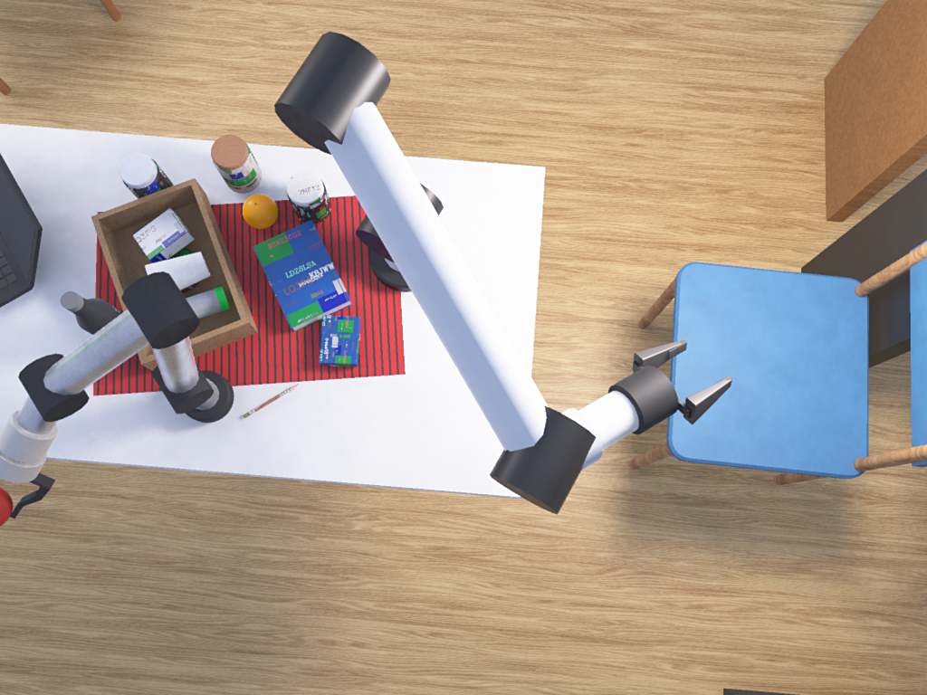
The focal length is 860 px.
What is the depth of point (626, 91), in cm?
247.6
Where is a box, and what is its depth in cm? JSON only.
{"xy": [339, 341], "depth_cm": 156.9}
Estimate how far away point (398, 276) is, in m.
1.590
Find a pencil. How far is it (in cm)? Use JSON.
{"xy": [270, 401], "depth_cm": 156.6}
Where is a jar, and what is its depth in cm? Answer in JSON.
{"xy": [143, 176], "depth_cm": 154.7}
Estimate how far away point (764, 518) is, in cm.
221.3
